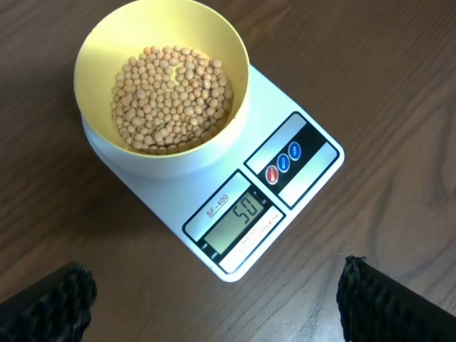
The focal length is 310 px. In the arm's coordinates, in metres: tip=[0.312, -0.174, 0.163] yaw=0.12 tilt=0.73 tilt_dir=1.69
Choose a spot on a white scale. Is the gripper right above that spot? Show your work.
White scale: pixel (262, 194)
Going straight down, the gripper lands at: (215, 266)
Gap right in the image: about 0.037 m
Gap up in the image: about 0.059 m
Image right, in the arm's axes = (cos(yaw), sin(yaw)) = (cos(0.12), sin(0.12)) = (0.993, 0.120)
Image up, in the arm's axes = (-sin(yaw), cos(yaw)) = (-0.120, 0.993)
Move = gap right * image right + gap up * image up = 0.037 * (0.993, 0.120) + 0.059 * (-0.120, 0.993) = (0.030, 0.063) m
New position = tip + move = (0.312, -0.174) + (0.030, 0.063) = (0.342, -0.111) m
Length of the move = sqrt(0.030^2 + 0.063^2) = 0.070 m
Lined up (within 0.02 m)? 0.070 >= 0.02, so no
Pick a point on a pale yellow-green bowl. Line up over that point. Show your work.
Pale yellow-green bowl: pixel (162, 87)
Going straight down, the gripper lands at: (215, 266)
Gap right in the image: about -0.045 m
Gap up in the image: about 0.138 m
Image right, in the arm's axes = (cos(yaw), sin(yaw)) = (cos(0.12), sin(0.12)) = (0.993, 0.120)
Image up, in the arm's axes = (-sin(yaw), cos(yaw)) = (-0.120, 0.993)
Move = gap right * image right + gap up * image up = -0.045 * (0.993, 0.120) + 0.138 * (-0.120, 0.993) = (-0.061, 0.132) m
New position = tip + move = (0.312, -0.174) + (-0.061, 0.132) = (0.251, -0.042) m
Length of the move = sqrt((-0.061)^2 + 0.132^2) = 0.145 m
Lined up to begin with (within 0.02 m)? 0.145 >= 0.02, so no
